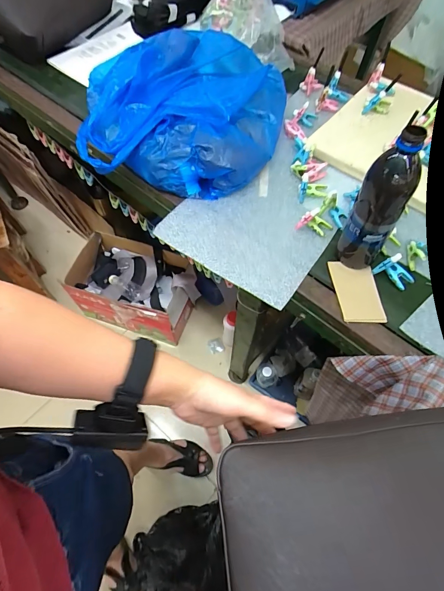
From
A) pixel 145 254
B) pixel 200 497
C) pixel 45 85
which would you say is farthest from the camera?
pixel 145 254

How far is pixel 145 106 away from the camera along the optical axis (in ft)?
1.918

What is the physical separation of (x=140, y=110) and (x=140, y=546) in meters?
1.061

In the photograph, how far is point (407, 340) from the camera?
0.482m

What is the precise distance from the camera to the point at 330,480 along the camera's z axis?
311mm

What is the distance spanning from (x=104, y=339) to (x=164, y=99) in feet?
1.672

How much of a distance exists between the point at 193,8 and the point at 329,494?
1.176m

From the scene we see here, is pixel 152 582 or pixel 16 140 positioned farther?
pixel 16 140

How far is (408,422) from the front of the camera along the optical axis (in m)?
0.340

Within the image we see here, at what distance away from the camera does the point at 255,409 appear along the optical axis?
323mm

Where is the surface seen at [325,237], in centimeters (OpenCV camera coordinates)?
(17.9, -10.1, 58.0)

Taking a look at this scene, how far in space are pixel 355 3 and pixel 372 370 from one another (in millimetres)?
1108

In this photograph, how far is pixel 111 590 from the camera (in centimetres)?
88.8

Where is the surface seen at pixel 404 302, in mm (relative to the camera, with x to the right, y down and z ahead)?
(285, 10, 523)

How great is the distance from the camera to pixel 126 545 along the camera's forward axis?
89.8 centimetres

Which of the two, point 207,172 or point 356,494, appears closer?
point 356,494

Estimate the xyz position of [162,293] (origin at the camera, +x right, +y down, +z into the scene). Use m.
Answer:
(-0.206, -0.005, 1.165)

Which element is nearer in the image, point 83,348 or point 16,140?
point 83,348

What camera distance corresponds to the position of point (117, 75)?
567 millimetres

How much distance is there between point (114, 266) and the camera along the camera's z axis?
1.250 m

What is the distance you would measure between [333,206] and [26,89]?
2.413 ft

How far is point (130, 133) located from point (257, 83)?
0.269 metres

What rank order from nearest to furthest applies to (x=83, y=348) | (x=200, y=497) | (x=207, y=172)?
(x=83, y=348) < (x=207, y=172) < (x=200, y=497)
